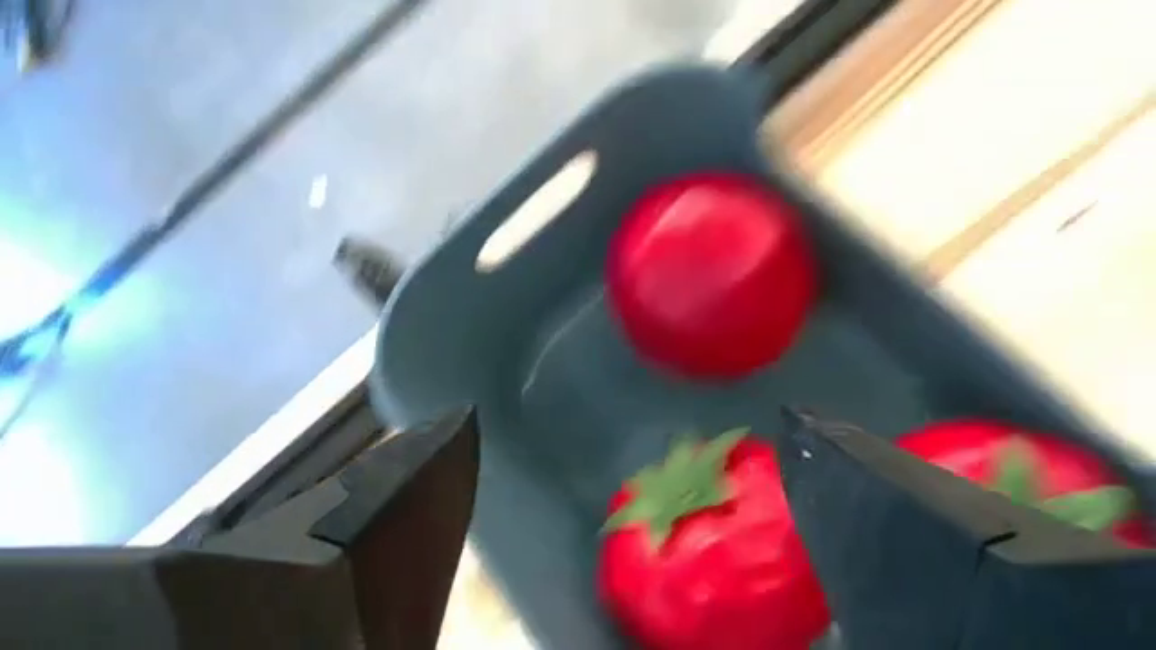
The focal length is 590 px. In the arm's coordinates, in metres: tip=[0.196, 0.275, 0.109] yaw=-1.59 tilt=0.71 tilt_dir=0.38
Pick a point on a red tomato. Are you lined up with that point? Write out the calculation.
Red tomato: at (965, 445)
Going straight down, the gripper lands at: (691, 458)
Offset right in the picture ≈ 0.070 m
Offset up in the picture ≈ 0.001 m
Picture right, in the arm's axes = (cos(yaw), sin(yaw)) = (cos(-1.59), sin(-1.59)) = (-0.019, -1.000)
Picture up, in the arm's axes = (-sin(yaw), cos(yaw)) = (1.000, -0.019)
Move = offset right × picture right + offset up × picture up = 0.070 × (-0.019, -1.000) + 0.001 × (1.000, -0.019) = (0.000, -0.070) m
Goal = tip + move = (0.196, 0.275) + (0.000, -0.070) = (0.196, 0.205) m
Length of the move = √(0.000² + (-0.070)²) = 0.070 m
Lined up (within 0.02 m)? 0.070 ≥ 0.02, so no
